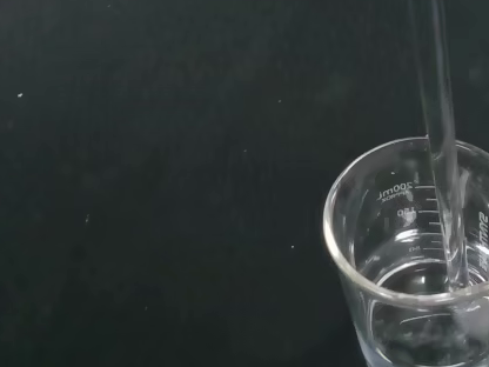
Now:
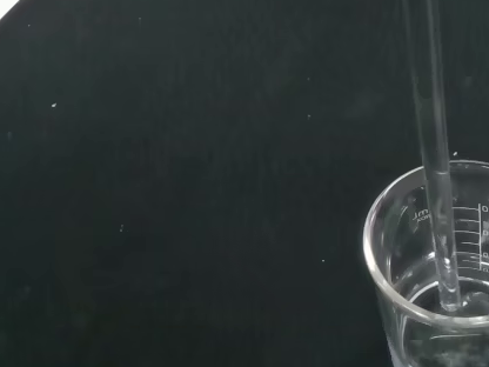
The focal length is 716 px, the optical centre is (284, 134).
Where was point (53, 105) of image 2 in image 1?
[19, 95]
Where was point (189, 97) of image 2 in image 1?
[158, 84]
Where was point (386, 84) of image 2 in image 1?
[357, 67]
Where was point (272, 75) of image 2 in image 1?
[242, 61]
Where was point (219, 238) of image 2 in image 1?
[187, 226]
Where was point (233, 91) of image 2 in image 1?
[203, 77]
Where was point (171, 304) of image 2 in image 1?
[137, 293]
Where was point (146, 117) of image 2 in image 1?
[114, 105]
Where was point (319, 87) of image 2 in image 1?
[289, 72]
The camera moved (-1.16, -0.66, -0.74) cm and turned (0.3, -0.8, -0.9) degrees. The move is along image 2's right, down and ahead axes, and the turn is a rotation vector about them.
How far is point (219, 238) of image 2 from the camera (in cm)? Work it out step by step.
Match in image 1: (187, 226)
Lens distortion: small
With the camera's turn undone = (187, 226) rotated by (-0.3, 0.8, 0.9) degrees = (196, 228)
Disparity in x = 196 - 219 = -23 px
Pixels from centre = 196 - 284 = -88 px
Depth = (focal length * move right - pixels from centre * move ahead) / disparity = (716 * (-1.16) - (-88) * (-0.74)) / (-23) = (-830.56 - 65.12) / (-23) = -895.68 / (-23) = 38.9 cm
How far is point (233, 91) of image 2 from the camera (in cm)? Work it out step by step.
Match in image 1: (203, 77)
Lens distortion: small
With the camera's turn undone = (203, 77) rotated by (-0.3, 0.8, 0.9) degrees = (214, 80)
Disparity in x = 214 - 233 = -19 px
Pixels from centre = 214 - 284 = -70 px
Depth = (focal length * move right - pixels from centre * move ahead) / disparity = (716 * (-1.16) - (-70) * (-0.74)) / (-19) = (-830.56 - 51.8) / (-19) = -882.36 / (-19) = 46.4 cm
